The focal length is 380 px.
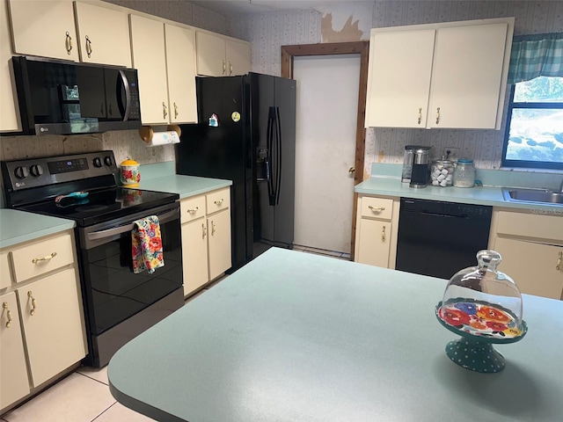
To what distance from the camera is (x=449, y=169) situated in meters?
3.12

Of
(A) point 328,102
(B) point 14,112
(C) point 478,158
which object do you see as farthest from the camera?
(A) point 328,102

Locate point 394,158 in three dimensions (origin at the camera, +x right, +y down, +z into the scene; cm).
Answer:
(103, -48, 351)

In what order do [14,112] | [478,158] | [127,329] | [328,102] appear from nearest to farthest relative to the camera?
[14,112] → [127,329] → [478,158] → [328,102]

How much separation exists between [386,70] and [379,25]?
62cm

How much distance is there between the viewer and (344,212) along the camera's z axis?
3926 millimetres

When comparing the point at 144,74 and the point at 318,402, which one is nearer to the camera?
the point at 318,402

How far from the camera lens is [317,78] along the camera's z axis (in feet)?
12.4

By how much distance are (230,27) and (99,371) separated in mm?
3374

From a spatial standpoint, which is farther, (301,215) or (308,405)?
(301,215)

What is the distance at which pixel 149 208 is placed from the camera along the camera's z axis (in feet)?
8.00

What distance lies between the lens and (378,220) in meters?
3.05

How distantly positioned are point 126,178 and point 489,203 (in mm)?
2638

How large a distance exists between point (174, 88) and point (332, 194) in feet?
6.02

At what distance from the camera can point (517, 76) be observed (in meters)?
2.90

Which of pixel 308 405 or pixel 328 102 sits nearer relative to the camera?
pixel 308 405

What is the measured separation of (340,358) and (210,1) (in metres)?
3.43

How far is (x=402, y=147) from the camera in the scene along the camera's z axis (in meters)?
3.45

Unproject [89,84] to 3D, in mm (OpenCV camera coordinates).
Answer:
(-1135, -746, 2273)

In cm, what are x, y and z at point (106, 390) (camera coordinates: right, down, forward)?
(-97, 100, 213)

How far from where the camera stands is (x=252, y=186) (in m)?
3.37

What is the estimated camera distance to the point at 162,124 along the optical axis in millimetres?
2965

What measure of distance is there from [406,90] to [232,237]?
192 cm
